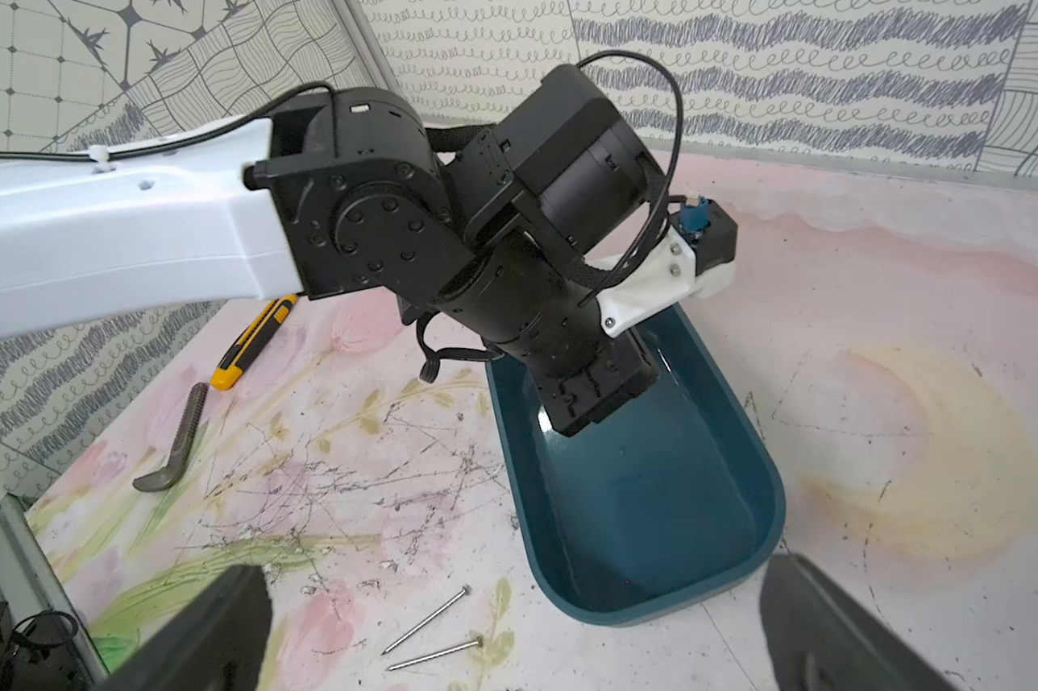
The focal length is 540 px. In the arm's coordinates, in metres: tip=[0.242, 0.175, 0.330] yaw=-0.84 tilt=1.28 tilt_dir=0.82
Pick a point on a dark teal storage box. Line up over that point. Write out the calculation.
Dark teal storage box: pixel (648, 499)
Spot straight below the gripper: below the image
Offset right in the image ≈ 0.015 m
Offset up in the image ≈ 0.153 m
Image right, in the arm's axes = (cos(yaw), sin(yaw)) = (cos(-0.84), sin(-0.84)) = (0.667, -0.745)
Image up, in the arm's axes = (-sin(yaw), cos(yaw)) = (0.745, 0.667)
Move = offset right × image right + offset up × image up = 0.015 × (0.667, -0.745) + 0.153 × (0.745, 0.667) = (0.124, 0.091) m
New position = tip + move = (0.242, 0.175) + (0.124, 0.091) = (0.366, 0.266) m
Distance to move = √(0.124² + 0.091²) = 0.154 m
Lined up before moving (within 0.02 m)? 0.154 ≥ 0.02, so no
